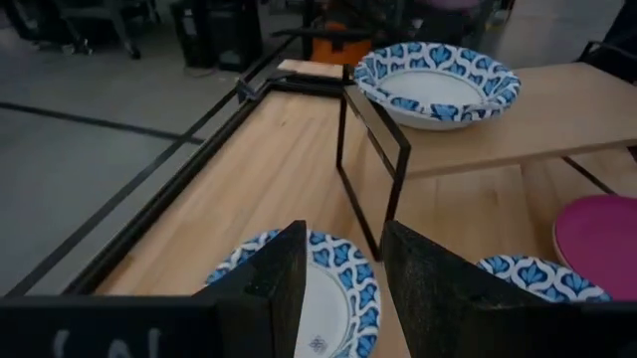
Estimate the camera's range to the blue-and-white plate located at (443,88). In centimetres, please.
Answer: around 42.6 centimeters
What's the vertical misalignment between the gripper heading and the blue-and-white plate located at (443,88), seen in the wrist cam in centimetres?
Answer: up 2.8 centimeters
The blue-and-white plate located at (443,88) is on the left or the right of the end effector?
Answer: right
